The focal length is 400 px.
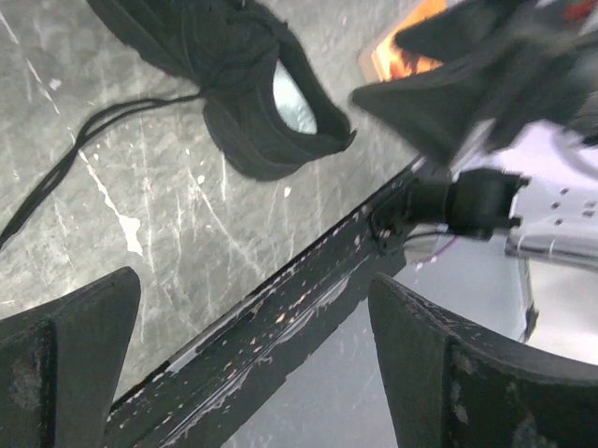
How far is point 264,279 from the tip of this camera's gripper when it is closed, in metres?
0.30

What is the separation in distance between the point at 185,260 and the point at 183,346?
3.45 inches

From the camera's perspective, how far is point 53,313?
0.09 m

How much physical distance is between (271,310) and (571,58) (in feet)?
1.16

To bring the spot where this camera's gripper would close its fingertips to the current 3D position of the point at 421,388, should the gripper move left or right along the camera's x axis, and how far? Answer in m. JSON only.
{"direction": "right", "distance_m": 0.046}

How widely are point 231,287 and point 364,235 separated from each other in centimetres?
21.0

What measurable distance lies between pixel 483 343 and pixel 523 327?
101.5cm

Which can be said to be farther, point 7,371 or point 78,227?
point 78,227

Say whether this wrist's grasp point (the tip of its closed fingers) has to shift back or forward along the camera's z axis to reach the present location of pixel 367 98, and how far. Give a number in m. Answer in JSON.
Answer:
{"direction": "forward", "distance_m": 0.109}

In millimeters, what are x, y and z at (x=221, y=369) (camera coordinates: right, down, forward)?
(-82, 153, 418)

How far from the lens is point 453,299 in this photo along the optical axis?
28.43 inches

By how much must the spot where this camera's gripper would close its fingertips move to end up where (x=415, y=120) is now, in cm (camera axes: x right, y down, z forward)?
(8.7, -8.0, 9.9)

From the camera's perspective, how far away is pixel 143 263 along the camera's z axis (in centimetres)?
35.1

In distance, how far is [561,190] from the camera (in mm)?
473

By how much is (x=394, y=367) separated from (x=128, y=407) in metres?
0.33

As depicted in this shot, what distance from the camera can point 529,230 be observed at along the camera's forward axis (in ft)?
1.58

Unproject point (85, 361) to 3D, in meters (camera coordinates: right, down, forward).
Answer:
(-0.056, 0.036, 0.101)

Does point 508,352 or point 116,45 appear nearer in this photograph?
point 508,352

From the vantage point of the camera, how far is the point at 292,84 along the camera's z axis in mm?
337

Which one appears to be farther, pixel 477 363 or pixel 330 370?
pixel 330 370

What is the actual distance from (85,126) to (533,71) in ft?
0.98

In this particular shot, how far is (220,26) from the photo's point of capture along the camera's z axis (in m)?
0.28

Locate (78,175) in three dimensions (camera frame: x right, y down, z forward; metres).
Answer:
(-0.175, -0.039, 0.308)

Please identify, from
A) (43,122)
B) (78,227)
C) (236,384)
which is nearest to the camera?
(43,122)

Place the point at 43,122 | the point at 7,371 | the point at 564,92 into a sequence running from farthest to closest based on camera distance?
the point at 43,122 → the point at 564,92 → the point at 7,371

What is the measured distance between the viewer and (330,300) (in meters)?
0.51

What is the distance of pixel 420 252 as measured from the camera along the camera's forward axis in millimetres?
628
